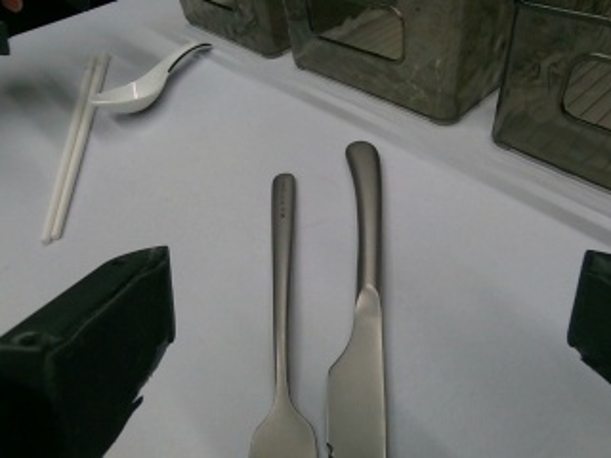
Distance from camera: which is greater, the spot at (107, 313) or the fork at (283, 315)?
the fork at (283, 315)
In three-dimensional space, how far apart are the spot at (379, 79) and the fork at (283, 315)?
170 mm
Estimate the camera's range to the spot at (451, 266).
182 mm
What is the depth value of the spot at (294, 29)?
304 mm
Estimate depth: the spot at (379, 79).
267 mm
